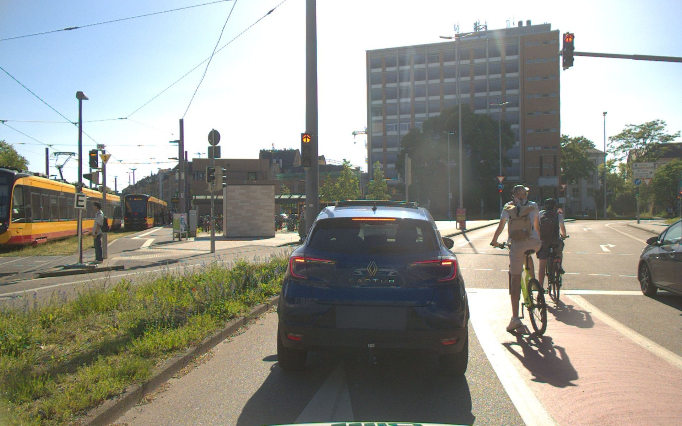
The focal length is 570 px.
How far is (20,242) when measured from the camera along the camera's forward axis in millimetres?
24553

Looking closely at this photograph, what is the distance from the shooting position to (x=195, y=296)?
331 inches

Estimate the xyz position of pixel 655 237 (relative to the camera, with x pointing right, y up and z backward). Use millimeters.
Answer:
(5537, -481, -10286)

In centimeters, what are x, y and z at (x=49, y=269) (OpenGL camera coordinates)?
(-844, -164, -1630)

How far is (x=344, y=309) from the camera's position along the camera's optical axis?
16.2 ft

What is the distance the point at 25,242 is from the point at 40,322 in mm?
21424

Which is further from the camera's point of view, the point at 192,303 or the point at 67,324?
the point at 192,303

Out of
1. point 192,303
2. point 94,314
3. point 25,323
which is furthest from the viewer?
point 192,303

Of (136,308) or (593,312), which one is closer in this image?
(136,308)

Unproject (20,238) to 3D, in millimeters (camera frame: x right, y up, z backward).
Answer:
(-13961, -1169, -24582)

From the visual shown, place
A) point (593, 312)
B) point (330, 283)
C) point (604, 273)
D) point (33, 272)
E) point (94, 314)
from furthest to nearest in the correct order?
point (33, 272), point (604, 273), point (593, 312), point (94, 314), point (330, 283)

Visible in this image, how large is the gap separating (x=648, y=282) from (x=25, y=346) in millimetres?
10179

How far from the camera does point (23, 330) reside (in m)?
5.79

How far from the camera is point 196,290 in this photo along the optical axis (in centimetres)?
808

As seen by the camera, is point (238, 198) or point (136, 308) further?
point (238, 198)

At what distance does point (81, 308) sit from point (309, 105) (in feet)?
27.3

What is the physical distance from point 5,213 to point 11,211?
354mm

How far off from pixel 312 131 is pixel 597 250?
41.9 ft

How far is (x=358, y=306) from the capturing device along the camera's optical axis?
4923 mm

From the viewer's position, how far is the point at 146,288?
29.7 feet

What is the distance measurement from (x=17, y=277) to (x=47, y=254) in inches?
342

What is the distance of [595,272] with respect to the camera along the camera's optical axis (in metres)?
14.1

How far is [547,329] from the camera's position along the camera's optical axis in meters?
7.10
